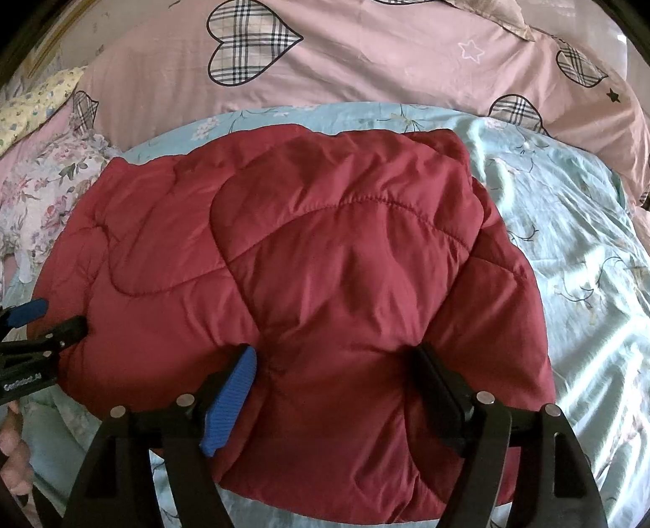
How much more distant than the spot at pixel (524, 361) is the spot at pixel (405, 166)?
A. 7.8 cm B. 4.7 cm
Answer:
A
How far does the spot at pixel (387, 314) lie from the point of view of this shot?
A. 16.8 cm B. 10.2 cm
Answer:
B
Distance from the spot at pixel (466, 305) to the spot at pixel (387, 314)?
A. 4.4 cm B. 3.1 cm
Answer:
A
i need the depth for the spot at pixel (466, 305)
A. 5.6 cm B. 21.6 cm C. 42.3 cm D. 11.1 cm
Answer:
D
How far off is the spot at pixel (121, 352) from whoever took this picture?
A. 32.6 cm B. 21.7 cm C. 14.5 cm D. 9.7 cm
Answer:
D
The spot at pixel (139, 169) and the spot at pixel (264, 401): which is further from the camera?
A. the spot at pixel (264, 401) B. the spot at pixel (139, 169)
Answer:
B
